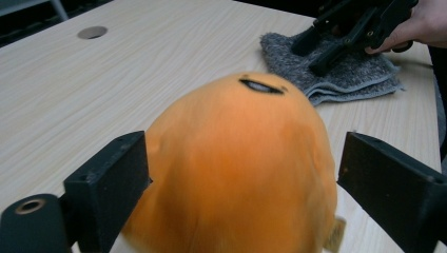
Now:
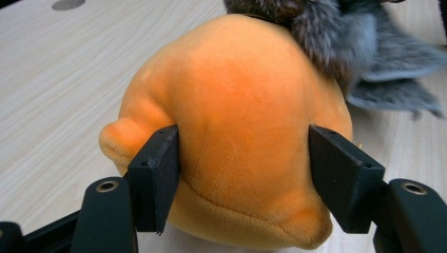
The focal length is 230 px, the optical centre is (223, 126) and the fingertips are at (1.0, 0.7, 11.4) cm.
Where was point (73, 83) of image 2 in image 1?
[93, 111]
